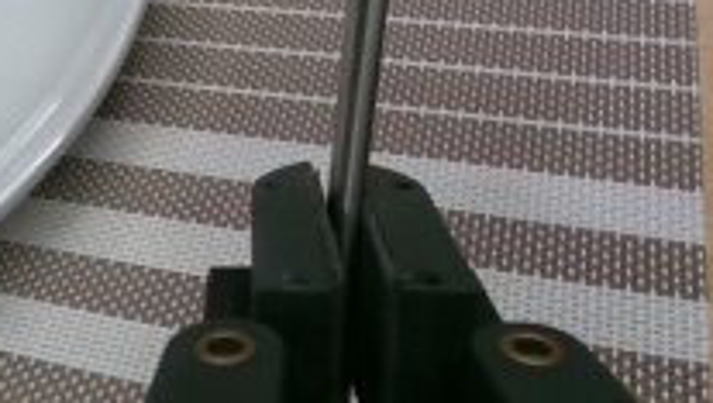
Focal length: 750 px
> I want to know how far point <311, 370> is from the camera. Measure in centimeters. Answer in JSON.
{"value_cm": 7.8}
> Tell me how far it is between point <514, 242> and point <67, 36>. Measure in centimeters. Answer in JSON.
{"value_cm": 11.0}
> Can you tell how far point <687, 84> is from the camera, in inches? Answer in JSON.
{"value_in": 6.3}
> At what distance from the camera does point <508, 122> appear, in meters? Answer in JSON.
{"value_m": 0.158}
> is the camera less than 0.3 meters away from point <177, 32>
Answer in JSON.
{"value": true}
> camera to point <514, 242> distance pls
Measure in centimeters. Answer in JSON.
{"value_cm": 14.4}
